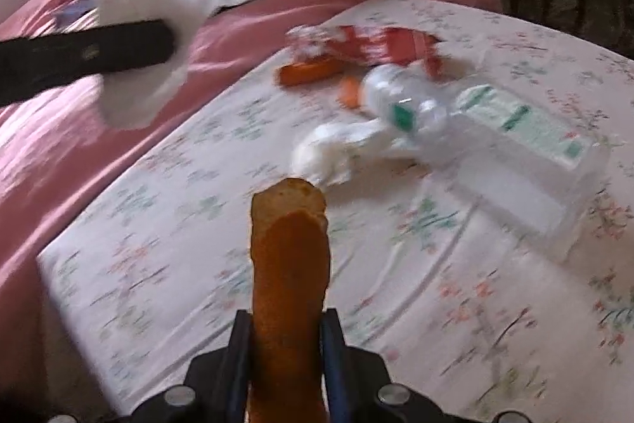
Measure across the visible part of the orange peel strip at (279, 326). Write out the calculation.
Actual size ≈ 1.9 cm
Edges: (251, 326), (319, 327)
Apparent size = √((319 − 251)² + (327 − 326)²) = 68 px
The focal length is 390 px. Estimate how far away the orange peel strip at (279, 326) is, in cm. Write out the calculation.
Depth = focal length × actual size / apparent size = 390 × 1.9 / 68 = 10.9 cm
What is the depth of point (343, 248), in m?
0.22
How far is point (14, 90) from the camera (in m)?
0.08
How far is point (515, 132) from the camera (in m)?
0.17
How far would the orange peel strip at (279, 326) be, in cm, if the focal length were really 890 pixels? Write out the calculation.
Depth = focal length × actual size / apparent size = 890 × 1.9 / 68 = 24.9 cm
